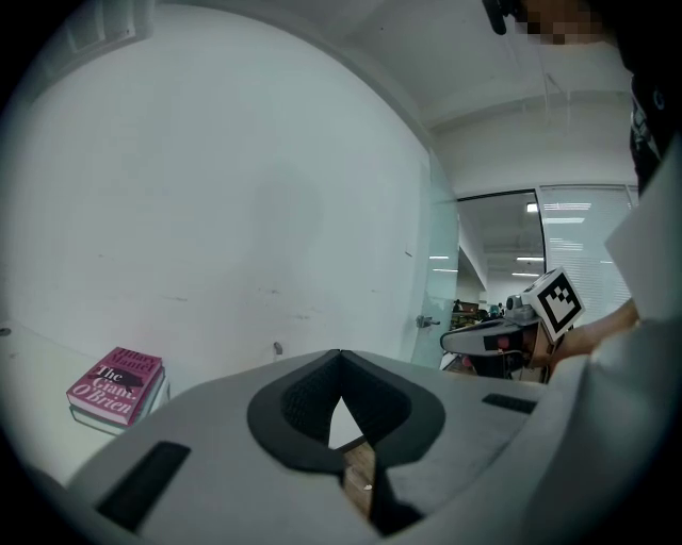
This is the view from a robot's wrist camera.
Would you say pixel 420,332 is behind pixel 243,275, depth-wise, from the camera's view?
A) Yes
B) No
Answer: A)
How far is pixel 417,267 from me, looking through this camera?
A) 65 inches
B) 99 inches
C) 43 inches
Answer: C)
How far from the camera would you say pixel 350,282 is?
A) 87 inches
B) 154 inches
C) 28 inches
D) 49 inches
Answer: C)
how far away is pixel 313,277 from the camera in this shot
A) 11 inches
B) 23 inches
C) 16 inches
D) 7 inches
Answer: B)
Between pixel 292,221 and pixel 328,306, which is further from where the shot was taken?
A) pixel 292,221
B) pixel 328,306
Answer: B)
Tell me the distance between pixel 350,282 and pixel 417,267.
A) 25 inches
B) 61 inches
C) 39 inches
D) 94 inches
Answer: A)
